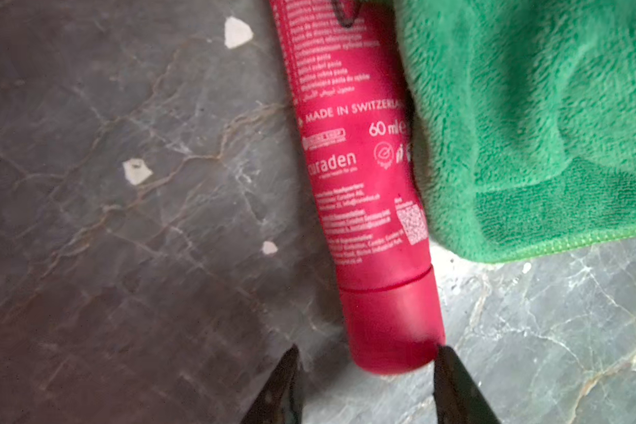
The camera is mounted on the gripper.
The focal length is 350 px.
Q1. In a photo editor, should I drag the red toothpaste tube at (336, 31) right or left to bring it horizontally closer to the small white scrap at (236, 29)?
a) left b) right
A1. a

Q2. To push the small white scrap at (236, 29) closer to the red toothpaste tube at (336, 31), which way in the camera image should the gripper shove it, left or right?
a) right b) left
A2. a

